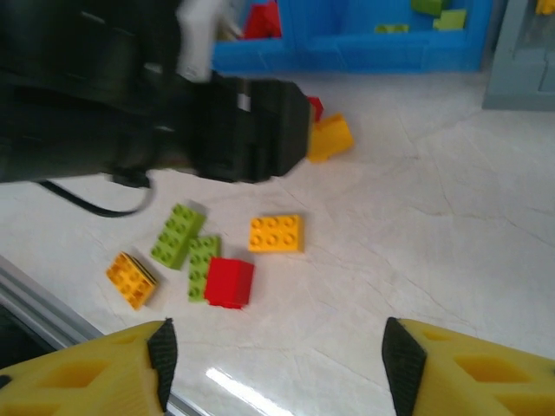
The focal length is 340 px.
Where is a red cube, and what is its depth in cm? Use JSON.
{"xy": [230, 275], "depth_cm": 29.9}
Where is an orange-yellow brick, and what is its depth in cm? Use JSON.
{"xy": [274, 234], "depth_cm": 30.8}
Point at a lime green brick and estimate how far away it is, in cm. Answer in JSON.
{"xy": [452, 21], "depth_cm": 28.7}
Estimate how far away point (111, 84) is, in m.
0.117
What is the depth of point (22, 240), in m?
0.476
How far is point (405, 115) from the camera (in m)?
0.313
